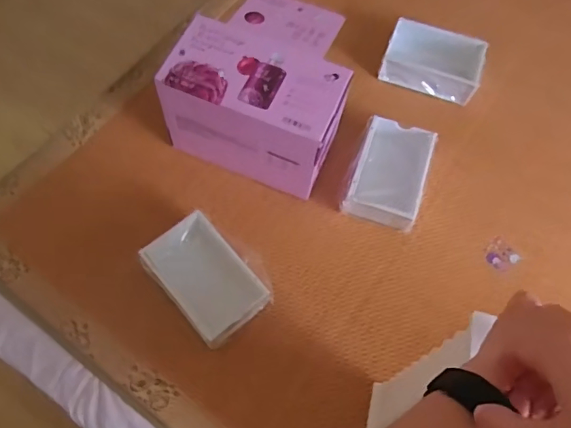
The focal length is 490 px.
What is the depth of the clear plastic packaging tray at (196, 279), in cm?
78.3
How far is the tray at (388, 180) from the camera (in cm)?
86.9
